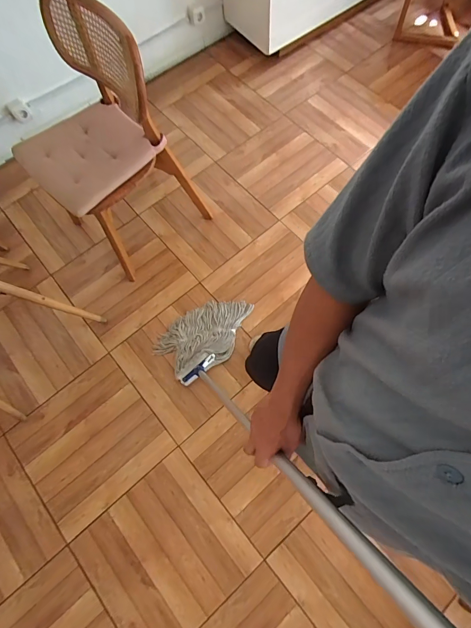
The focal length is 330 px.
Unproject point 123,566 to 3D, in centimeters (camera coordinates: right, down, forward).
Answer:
(-38.6, 88.0, 116.4)

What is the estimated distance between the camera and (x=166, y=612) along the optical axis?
1.120 meters

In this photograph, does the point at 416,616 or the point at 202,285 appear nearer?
the point at 416,616

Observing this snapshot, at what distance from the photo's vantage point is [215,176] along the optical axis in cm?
172.0

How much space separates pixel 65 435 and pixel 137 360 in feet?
1.271

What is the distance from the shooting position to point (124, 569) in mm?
1161

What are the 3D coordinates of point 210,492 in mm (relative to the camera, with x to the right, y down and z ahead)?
(-90, 667, 1234)

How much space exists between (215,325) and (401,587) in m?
1.213

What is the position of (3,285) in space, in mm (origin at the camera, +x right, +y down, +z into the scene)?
(-722, -88, 1089)

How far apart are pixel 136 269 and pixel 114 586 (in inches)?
47.89

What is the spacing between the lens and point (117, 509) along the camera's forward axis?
48.50 inches

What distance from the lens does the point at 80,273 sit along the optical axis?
5.124 feet

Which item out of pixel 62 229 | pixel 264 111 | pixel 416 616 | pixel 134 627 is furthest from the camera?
pixel 264 111

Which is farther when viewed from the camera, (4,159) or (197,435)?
(4,159)

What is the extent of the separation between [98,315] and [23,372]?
38.6 centimetres

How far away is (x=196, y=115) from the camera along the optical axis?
185.6 centimetres

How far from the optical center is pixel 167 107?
185.5 cm

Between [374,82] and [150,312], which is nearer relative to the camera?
[150,312]

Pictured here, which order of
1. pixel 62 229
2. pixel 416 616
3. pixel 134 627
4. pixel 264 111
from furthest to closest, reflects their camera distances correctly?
pixel 264 111
pixel 62 229
pixel 134 627
pixel 416 616

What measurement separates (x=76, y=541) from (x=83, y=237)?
49.57 inches

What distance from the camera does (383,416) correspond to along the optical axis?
0.249 m

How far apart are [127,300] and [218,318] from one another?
0.425 meters

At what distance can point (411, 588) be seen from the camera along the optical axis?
0.251 metres
